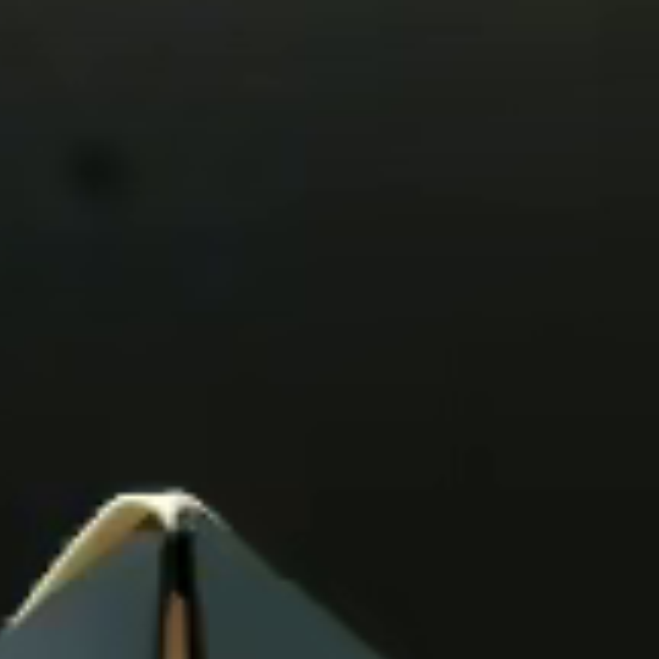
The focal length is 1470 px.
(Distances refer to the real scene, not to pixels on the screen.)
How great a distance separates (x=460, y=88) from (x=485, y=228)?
0.069 meters

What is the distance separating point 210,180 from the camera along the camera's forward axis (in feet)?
2.012

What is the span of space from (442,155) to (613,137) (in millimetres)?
72

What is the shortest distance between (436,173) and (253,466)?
0.152m

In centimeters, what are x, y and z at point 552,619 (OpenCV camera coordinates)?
(8.0, 10.5, 54.3)

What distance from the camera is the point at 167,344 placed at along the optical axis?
582 millimetres

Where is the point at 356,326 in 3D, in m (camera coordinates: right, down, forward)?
(0.011, -0.001, 0.589)

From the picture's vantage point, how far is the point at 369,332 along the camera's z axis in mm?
589

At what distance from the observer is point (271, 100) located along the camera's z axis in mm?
631

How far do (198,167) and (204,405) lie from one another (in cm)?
10.9

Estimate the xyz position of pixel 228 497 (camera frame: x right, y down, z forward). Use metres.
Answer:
(-0.038, 0.063, 0.552)

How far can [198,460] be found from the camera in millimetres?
557

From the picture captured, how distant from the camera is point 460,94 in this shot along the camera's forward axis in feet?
2.091

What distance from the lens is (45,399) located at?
0.567 meters

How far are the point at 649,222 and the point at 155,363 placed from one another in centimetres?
20.9

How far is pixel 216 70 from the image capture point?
25.06 inches

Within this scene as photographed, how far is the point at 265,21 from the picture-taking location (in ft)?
2.129

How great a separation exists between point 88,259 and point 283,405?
102mm
